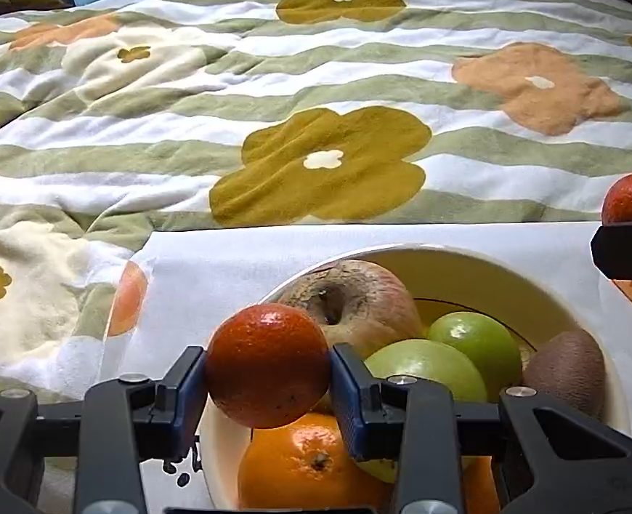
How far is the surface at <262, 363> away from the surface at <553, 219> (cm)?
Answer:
57.4 cm
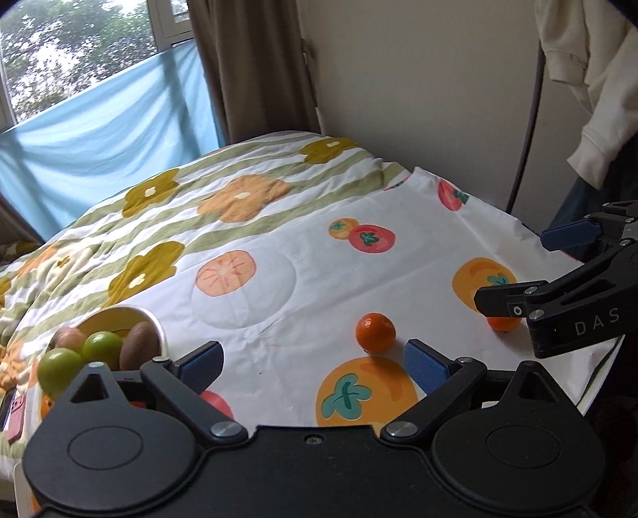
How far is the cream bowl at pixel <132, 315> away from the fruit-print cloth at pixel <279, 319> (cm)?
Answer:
17.8 cm
